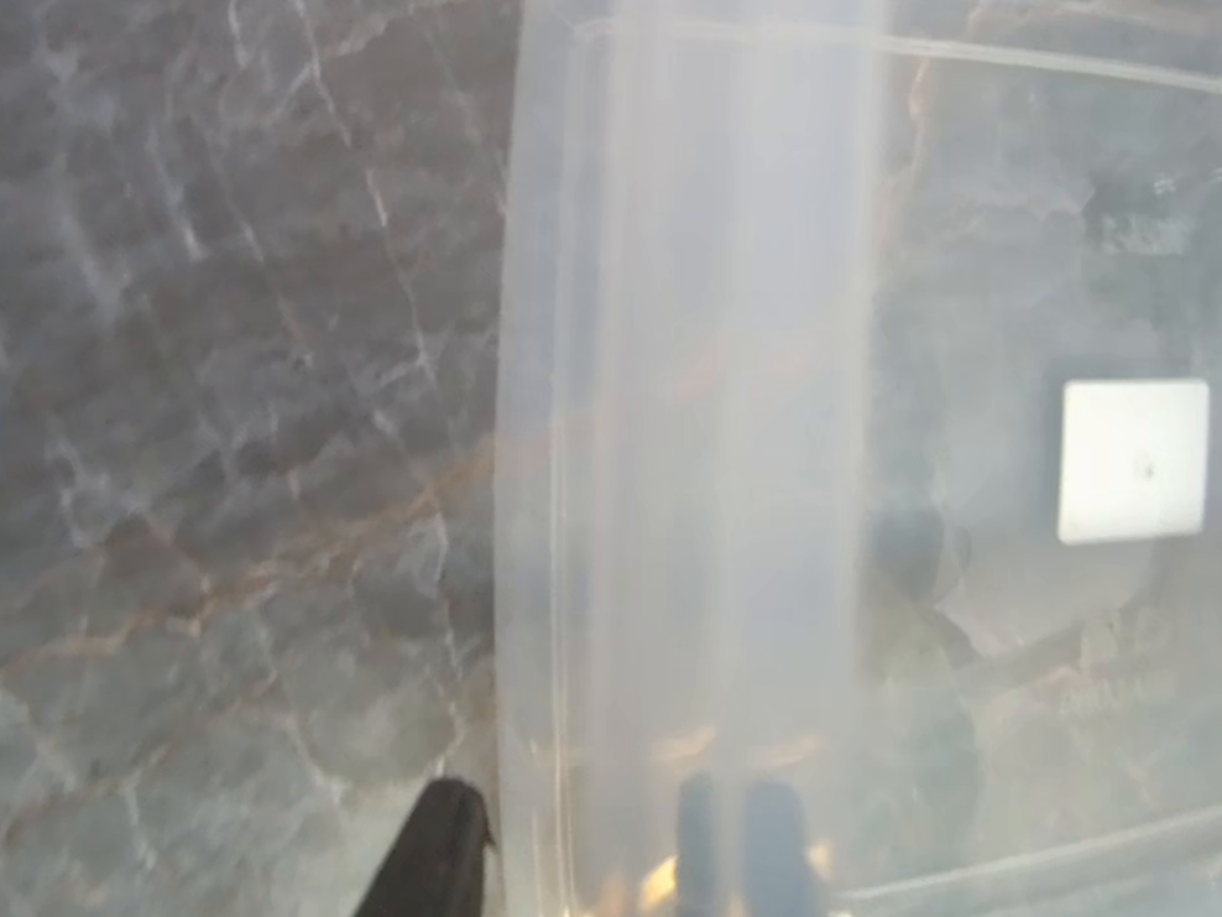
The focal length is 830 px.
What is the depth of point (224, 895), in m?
0.12
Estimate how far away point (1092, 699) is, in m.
0.17
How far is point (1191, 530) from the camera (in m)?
0.18
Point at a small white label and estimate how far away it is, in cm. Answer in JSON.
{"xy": [1137, 425], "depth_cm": 17.5}
